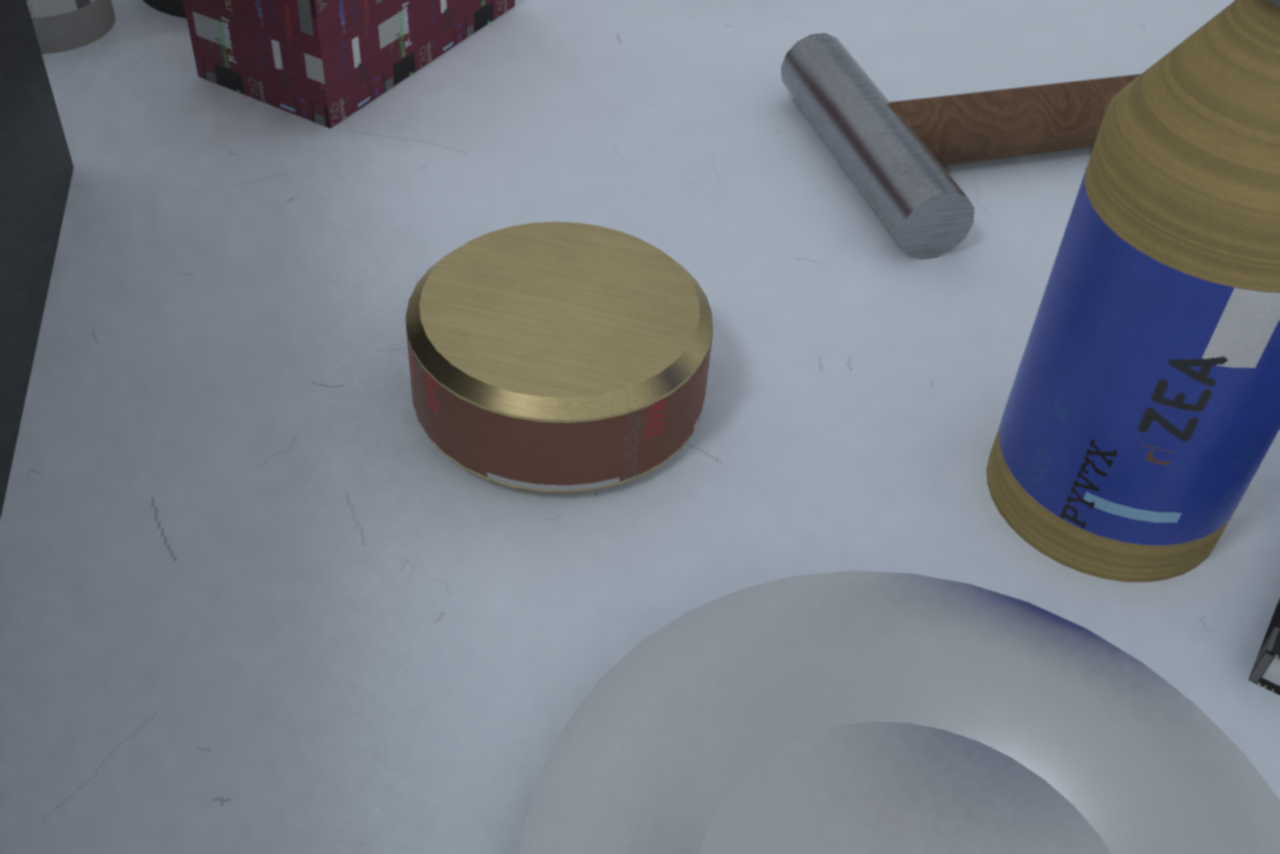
Which is the far one, the hammer @ x=936, y=127 or the can @ x=558, y=356? Answer in a sentence.

I'd go with the hammer.

Which is the far one, the spot at pixel x=986, y=429 or the spot at pixel x=1098, y=182? Answer in a sentence.

I'd go with the spot at pixel x=986, y=429.

Which is the far one, the spot at pixel x=97, y=746 or the spot at pixel x=199, y=537? Answer in a sentence.

I'd go with the spot at pixel x=199, y=537.

Which is the far one, the spot at pixel x=536, y=270 or the spot at pixel x=746, y=662? Answer in a sentence.

I'd go with the spot at pixel x=536, y=270.

From where this photo was taken, how far away is the spot at pixel x=411, y=264? Tell me briefly.

About 16.9 inches.

